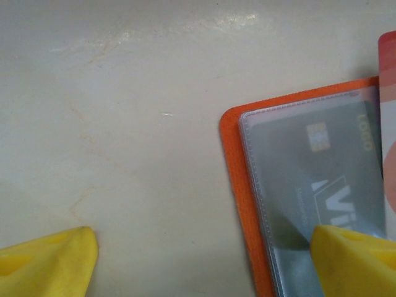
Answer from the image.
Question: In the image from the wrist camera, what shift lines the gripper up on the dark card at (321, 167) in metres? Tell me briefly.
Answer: Go 0.050 m to the right and 0.021 m up.

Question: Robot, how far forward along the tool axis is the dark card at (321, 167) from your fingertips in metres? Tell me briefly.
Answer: 0.018 m.

